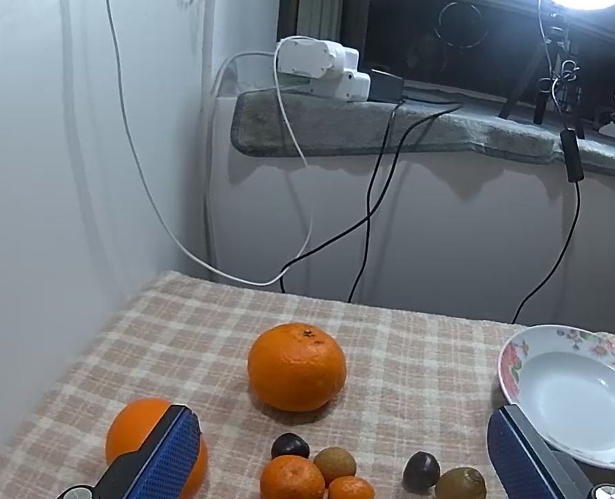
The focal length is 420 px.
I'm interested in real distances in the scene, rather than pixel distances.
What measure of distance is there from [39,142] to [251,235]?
1.235ft

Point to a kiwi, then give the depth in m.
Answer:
[460, 493], 0.214 m

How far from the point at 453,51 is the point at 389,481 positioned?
4.057 ft

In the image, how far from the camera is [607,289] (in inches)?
21.04

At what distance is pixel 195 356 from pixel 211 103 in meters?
0.35

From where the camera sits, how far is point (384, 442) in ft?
0.92

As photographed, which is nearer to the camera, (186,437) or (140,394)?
(186,437)

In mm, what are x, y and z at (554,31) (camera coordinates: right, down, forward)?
(363, -348, 506)

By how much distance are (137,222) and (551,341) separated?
0.45 metres

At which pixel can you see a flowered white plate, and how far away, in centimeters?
[587, 396], 30.6 centimeters

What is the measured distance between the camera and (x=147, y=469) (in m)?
0.08

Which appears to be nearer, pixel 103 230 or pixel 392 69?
pixel 103 230

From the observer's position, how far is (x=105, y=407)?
0.30m

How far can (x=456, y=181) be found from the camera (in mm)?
530

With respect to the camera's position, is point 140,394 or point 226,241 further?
point 226,241

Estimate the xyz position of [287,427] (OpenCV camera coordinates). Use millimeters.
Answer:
(-17, 132, 296)

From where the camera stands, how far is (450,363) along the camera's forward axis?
365 millimetres

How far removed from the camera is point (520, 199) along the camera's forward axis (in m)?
0.52

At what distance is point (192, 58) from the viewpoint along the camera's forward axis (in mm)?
500
